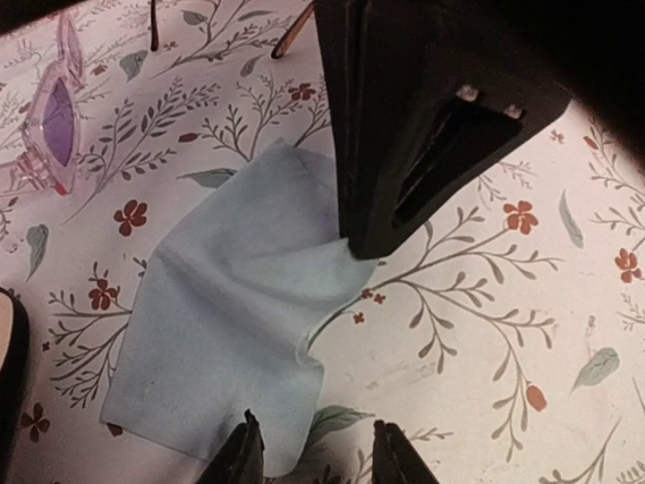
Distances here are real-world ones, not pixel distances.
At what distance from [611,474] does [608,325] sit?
62 mm

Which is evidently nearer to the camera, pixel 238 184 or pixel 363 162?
pixel 363 162

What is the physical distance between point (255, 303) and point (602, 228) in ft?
0.535

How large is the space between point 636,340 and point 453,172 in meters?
0.117

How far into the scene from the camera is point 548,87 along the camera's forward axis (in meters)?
0.082

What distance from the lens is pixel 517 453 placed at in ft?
0.353

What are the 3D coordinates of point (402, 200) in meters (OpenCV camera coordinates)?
(0.024, -0.012, 0.113)

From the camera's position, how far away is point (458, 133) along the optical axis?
10.9cm

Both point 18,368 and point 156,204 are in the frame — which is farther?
point 156,204

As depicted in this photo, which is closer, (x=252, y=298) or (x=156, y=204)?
(x=252, y=298)

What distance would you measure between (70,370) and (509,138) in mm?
167

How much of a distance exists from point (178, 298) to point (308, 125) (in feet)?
0.324

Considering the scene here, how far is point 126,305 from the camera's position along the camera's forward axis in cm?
13.1

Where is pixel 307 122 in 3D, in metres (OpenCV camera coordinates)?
(-0.007, -0.056, 0.177)

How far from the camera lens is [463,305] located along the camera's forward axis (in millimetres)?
135

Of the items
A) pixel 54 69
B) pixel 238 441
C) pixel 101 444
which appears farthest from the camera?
pixel 54 69

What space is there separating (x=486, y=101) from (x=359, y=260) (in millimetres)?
64

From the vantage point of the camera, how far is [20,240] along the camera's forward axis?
0.142m

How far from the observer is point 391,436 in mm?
81

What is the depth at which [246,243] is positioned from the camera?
0.472 ft

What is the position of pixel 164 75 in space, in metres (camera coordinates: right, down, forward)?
(-0.091, -0.097, 0.197)

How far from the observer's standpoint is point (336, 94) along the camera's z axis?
9.8 cm

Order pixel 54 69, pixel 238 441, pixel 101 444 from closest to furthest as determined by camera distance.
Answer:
pixel 238 441
pixel 101 444
pixel 54 69
